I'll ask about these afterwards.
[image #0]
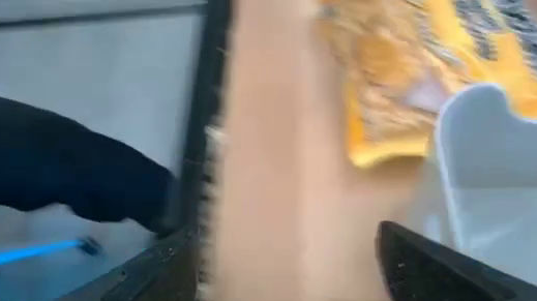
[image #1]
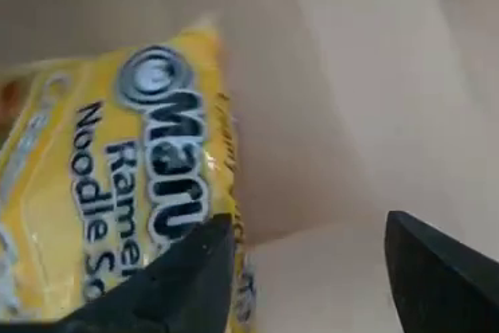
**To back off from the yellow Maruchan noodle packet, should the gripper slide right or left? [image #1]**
right

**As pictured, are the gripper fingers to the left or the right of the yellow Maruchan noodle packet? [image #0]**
left

